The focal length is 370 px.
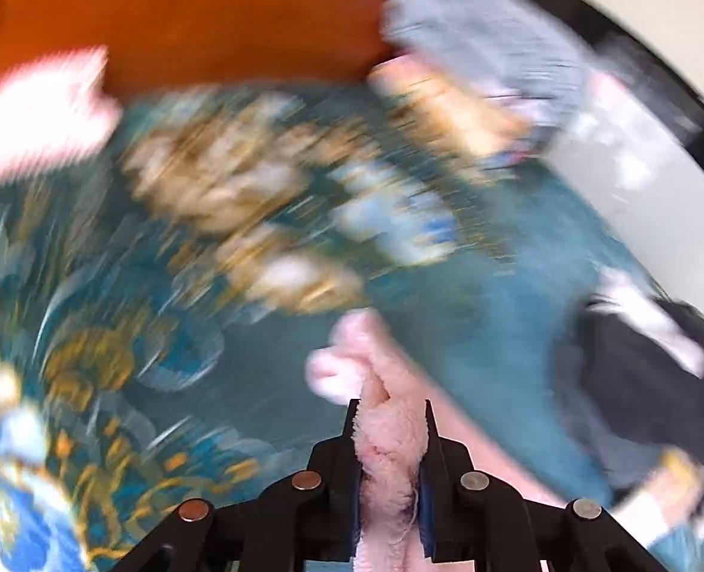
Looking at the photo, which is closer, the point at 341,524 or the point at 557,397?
the point at 341,524

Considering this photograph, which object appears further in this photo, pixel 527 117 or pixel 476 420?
pixel 527 117

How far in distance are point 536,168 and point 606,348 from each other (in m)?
1.136

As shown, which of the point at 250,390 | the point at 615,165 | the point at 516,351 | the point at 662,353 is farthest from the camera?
the point at 615,165

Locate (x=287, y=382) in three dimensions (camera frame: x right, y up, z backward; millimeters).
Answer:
(-46, -67, -251)

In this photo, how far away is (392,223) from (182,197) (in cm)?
25.9

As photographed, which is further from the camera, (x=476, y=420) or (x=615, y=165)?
(x=615, y=165)

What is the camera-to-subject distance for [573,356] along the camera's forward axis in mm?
328

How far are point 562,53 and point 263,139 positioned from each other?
603 mm

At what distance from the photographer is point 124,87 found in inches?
15.51

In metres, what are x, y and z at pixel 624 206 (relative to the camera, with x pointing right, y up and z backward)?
(1.289, 0.409, -1.385)

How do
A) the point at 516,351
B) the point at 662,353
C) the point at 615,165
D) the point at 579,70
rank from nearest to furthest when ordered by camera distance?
the point at 662,353 < the point at 516,351 < the point at 579,70 < the point at 615,165

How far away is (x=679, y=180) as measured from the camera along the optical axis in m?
1.167

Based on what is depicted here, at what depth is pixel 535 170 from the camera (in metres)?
1.191

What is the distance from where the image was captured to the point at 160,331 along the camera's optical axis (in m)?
0.230

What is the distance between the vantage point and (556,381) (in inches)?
13.17

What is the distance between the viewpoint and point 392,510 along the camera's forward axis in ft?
0.274

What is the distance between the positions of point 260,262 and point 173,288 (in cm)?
8.6

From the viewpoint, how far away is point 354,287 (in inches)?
13.86

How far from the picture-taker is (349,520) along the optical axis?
6.7 centimetres

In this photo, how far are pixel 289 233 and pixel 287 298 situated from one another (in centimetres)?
8.5

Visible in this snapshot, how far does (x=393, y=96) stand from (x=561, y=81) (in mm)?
414

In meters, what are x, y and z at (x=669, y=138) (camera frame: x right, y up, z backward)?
(1.431, 0.729, -1.121)
